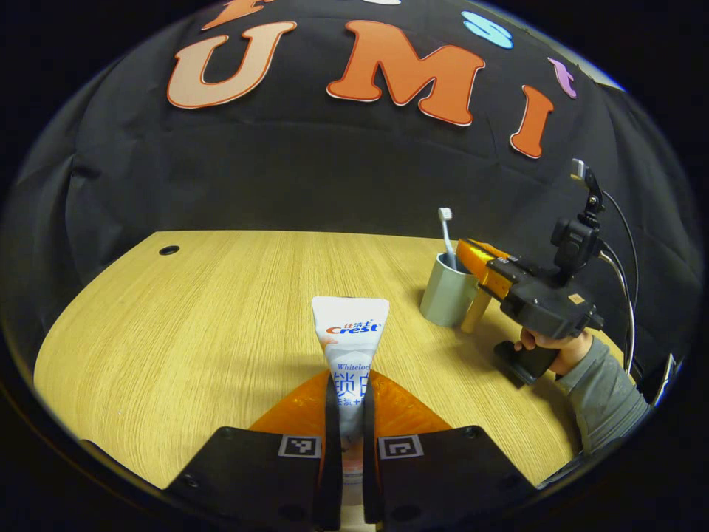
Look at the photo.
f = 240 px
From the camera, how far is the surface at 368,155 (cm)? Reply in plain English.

The range from the camera to the surface at 368,155 is 54.1 cm.

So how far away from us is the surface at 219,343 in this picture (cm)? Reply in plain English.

The camera sees the surface at 219,343 at a depth of 26.0 cm.

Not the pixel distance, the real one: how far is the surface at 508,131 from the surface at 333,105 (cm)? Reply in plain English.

The straight-line distance between the surface at 508,131 and the surface at 333,105 is 52.8 cm.

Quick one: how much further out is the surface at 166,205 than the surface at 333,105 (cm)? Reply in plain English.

Along the optical axis, the surface at 166,205 is offset behind the surface at 333,105 by 6.9 cm.

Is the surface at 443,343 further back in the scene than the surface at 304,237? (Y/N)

N

